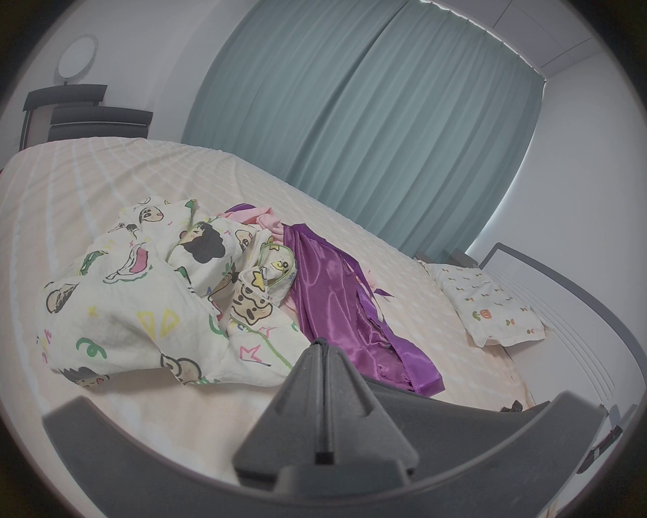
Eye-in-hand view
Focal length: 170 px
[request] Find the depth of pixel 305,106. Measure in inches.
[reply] 42.9
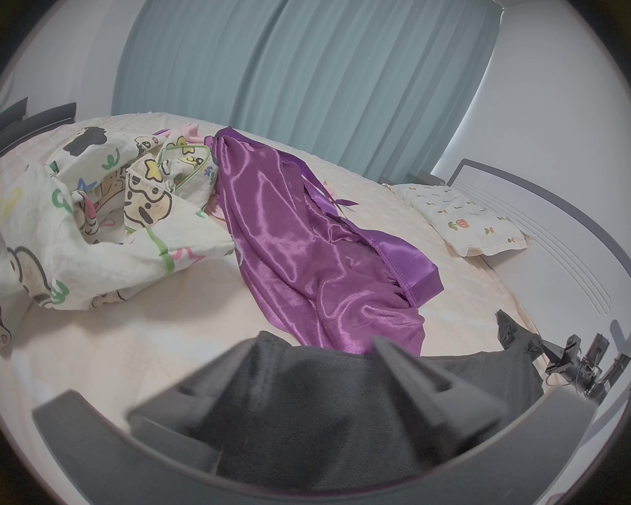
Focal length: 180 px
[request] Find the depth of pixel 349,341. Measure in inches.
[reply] 4.0
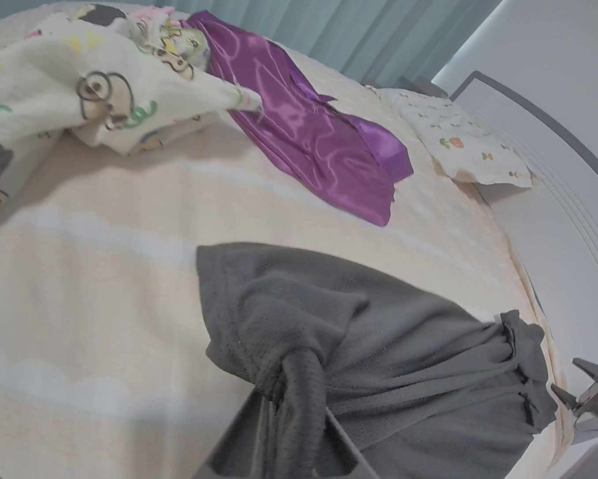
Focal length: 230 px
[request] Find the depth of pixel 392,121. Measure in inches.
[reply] 26.5
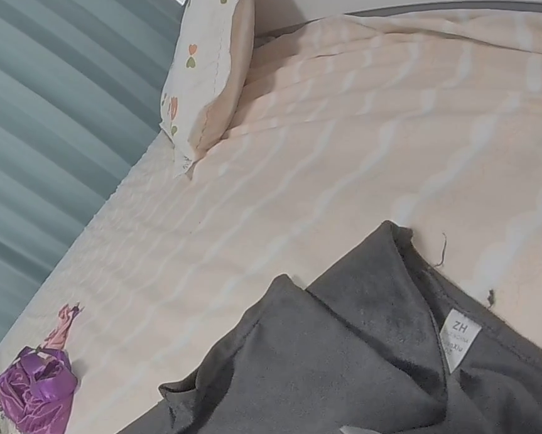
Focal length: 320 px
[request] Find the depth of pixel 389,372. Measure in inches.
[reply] 5.5
